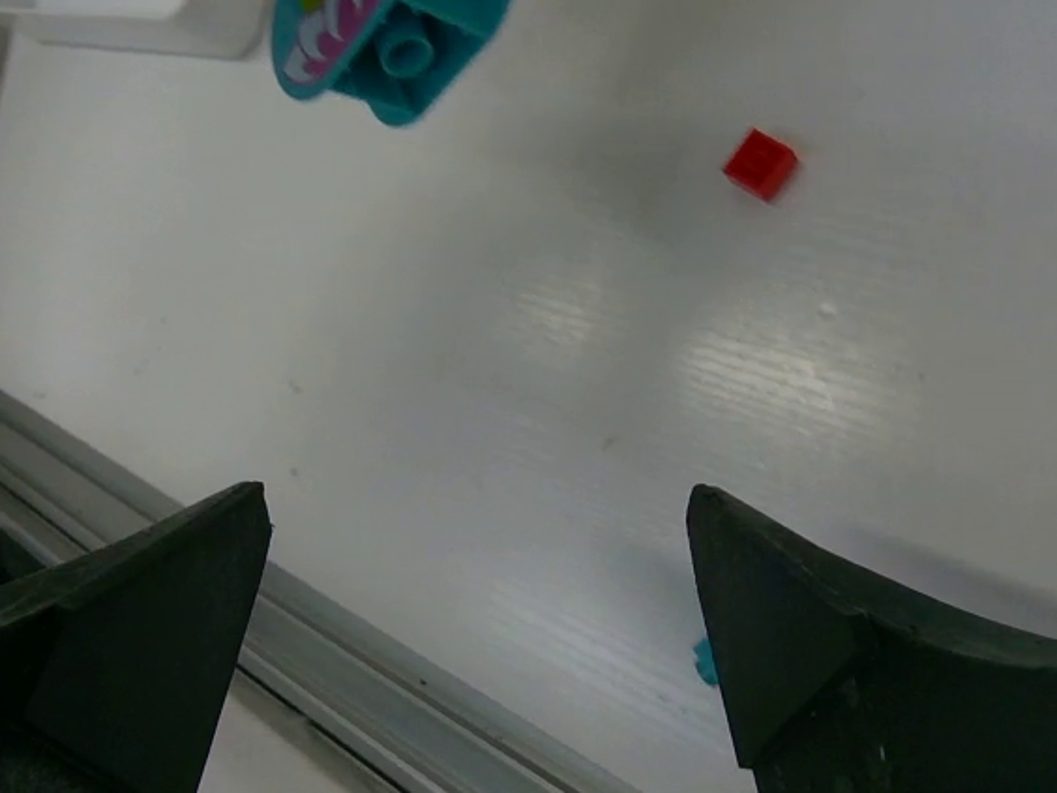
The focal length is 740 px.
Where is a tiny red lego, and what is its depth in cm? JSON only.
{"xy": [763, 162], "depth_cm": 22.9}
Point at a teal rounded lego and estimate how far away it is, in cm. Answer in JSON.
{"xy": [422, 30], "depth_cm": 16.4}
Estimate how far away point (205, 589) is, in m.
0.119
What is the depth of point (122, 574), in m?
0.095
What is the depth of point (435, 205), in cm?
31.1
